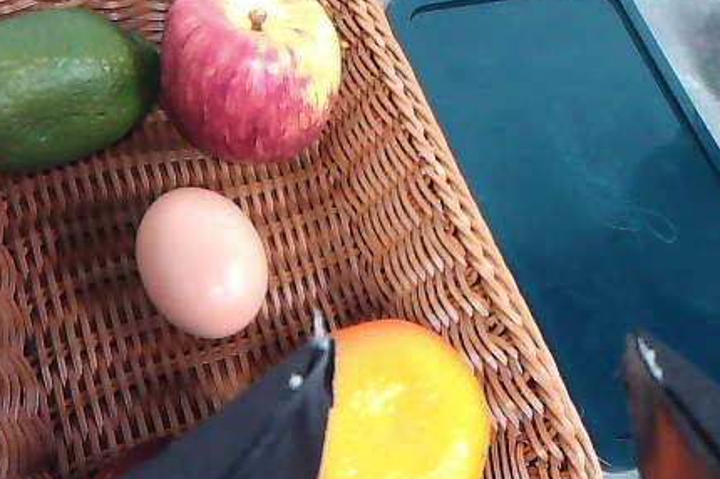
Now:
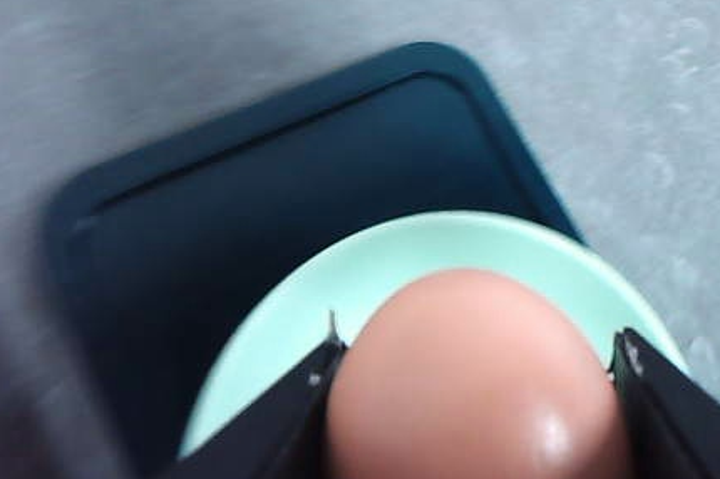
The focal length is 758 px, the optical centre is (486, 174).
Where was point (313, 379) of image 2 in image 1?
on the gripper
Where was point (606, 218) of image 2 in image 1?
[696, 87]
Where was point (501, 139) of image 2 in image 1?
[636, 28]
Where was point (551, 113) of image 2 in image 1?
[663, 25]
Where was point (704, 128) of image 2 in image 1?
out of view
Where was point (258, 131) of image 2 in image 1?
out of view
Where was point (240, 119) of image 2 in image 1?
out of view
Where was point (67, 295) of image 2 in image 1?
[402, 49]
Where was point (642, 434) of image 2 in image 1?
on the gripper
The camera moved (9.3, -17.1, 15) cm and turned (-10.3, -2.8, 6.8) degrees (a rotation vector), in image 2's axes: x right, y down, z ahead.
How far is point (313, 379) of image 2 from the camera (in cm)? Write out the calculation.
Same point in image 1: it moves with the camera, so can't triangulate
Estimated depth: about 10.9 cm
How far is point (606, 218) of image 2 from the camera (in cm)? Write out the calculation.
Same point in image 1: (696, 87)
Lens distortion: small
Without the rotation = (696, 87) rotated by (10.3, 2.8, -6.8) degrees = (725, -86)
Disparity in y = -86 - 218 = -304 px
Pixels from centre = -86 - 174 = -260 px
Depth = (focal length * move down - pixels from centre * move ahead) / disparity = (758 * (-17.1) - (-260) * 15) / (-304) = (-12961.8 - (-3900)) / (-304) = -9061.8 / (-304) = 29.8 cm
